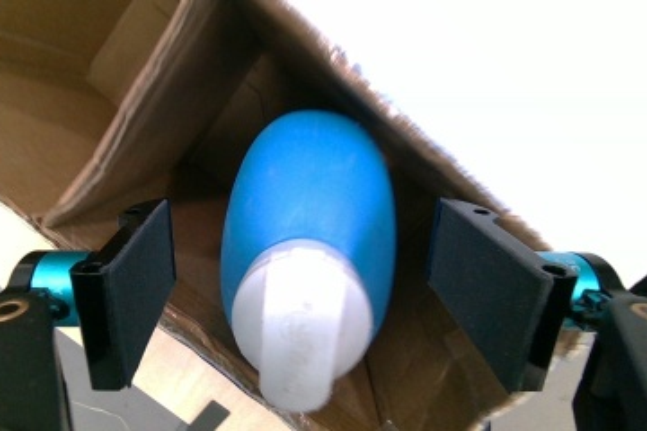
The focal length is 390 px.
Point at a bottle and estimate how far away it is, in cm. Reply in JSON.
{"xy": [308, 232], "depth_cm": 10.4}
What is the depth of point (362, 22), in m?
0.247
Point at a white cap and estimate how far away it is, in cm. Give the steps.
Pixel: (302, 316)
Edge pixels: (242, 353), (365, 293)
Size in pixels = sqrt((365 - 242)^2 + (353 - 293)^2) = 137 px
Actual size ≈ 2.9 cm
Depth = focal length * actual size / size in pixels = 390 * 2.9 / 137 = 8.3 cm
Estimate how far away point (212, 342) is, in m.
0.131
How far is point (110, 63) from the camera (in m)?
0.271
